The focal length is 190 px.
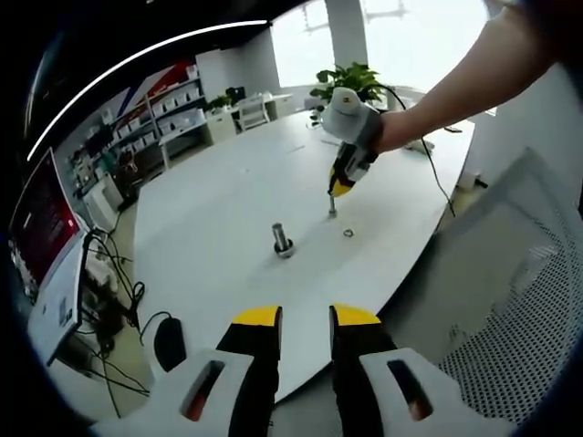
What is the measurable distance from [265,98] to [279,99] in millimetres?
274

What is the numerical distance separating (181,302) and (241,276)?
0.143 meters

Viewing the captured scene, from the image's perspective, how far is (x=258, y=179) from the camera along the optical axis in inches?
24.21

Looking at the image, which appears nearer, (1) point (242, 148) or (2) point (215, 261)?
(2) point (215, 261)

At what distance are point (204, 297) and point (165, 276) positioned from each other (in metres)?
0.143

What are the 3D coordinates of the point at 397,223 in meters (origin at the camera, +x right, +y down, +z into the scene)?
(0.225, 0.009, 0.369)

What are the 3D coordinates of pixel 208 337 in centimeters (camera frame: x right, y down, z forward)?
(-14.2, 19.6, 25.8)

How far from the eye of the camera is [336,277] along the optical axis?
1.010ft

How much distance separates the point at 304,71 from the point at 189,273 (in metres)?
3.952

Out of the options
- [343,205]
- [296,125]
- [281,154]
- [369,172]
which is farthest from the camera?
[296,125]

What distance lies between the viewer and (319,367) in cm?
20.4

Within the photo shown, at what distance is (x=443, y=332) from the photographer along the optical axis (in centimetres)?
17.6

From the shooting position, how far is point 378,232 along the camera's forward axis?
362 millimetres

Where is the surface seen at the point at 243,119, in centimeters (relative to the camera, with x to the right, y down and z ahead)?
(-81.1, -162.3, 281.0)

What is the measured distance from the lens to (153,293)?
1.107ft

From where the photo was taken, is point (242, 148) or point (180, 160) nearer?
point (242, 148)

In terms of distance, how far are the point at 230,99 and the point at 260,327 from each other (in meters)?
3.697

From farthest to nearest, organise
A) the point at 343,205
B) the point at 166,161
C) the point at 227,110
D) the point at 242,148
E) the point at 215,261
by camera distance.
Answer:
the point at 227,110
the point at 166,161
the point at 242,148
the point at 343,205
the point at 215,261

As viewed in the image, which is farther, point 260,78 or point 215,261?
point 260,78

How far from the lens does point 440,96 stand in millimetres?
169

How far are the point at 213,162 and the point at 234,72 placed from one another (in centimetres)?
509.8

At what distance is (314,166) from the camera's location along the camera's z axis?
612mm

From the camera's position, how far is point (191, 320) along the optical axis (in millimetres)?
284
